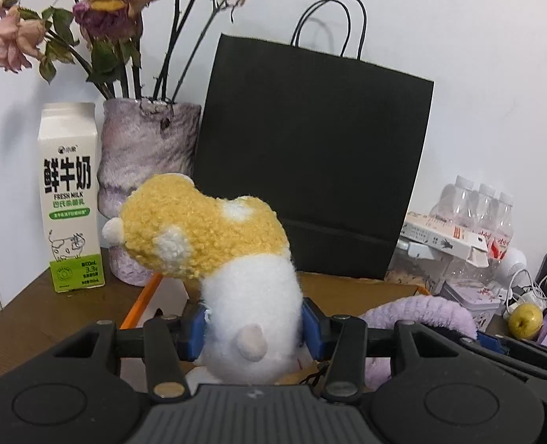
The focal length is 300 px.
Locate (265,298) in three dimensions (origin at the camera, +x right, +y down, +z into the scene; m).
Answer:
(-0.004, 0.034, 0.127)

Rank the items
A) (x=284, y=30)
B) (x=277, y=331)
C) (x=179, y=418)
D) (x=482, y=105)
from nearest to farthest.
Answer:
(x=179, y=418) < (x=277, y=331) < (x=284, y=30) < (x=482, y=105)

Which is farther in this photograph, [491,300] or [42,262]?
[42,262]

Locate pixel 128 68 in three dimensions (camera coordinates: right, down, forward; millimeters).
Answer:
(-165, -180, 277)

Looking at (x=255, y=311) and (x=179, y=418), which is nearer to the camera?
(x=179, y=418)

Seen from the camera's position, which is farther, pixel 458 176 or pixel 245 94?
pixel 458 176

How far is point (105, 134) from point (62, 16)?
17.8cm

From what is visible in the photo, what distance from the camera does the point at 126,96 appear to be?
10.90 inches

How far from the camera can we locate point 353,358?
0.244ft

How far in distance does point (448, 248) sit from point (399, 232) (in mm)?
76

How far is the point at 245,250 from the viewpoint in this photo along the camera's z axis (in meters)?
0.14

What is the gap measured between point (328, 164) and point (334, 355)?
0.27 m

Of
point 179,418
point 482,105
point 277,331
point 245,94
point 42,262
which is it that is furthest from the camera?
point 42,262

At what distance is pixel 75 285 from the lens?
1.028 ft

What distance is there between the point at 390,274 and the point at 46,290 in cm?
47.1

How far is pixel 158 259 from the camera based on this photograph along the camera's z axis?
0.14 m

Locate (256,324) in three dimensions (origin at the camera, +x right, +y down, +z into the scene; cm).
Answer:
(-0.7, 4.3, 11.8)

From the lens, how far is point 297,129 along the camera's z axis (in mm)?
310

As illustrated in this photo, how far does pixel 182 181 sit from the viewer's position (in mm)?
149

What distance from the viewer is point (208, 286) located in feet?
0.45

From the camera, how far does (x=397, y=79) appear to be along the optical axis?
11.15 inches

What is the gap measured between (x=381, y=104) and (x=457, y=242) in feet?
0.64
